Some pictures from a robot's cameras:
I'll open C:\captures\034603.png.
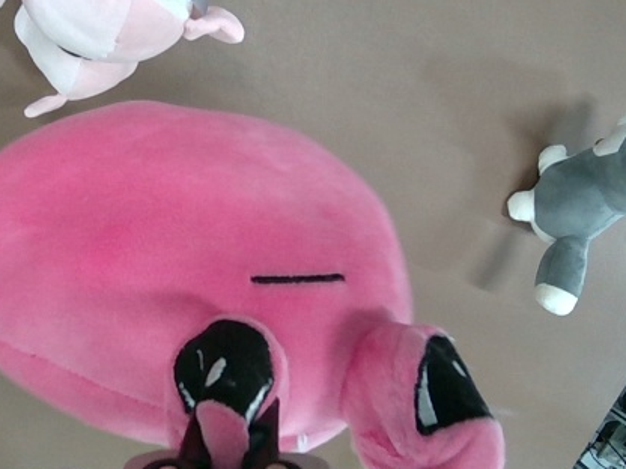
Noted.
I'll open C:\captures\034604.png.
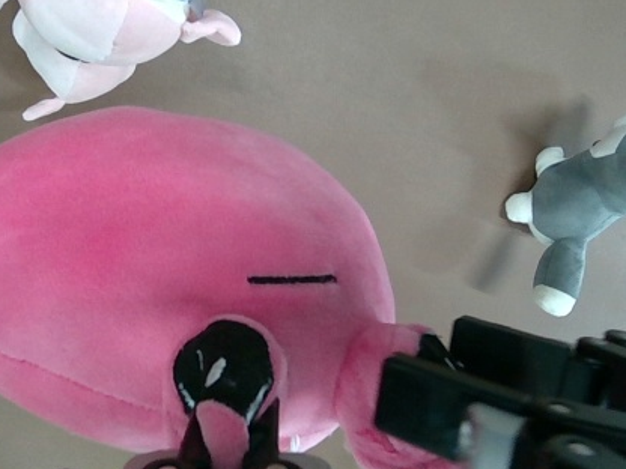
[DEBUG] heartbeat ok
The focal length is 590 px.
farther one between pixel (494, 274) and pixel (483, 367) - pixel (494, 274)
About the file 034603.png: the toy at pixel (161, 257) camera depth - 17.9 centimeters
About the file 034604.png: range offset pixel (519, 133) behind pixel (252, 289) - 56.2 centimeters
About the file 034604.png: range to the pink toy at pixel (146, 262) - 17.3 centimeters
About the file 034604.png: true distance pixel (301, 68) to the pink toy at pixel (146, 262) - 43.0 centimeters
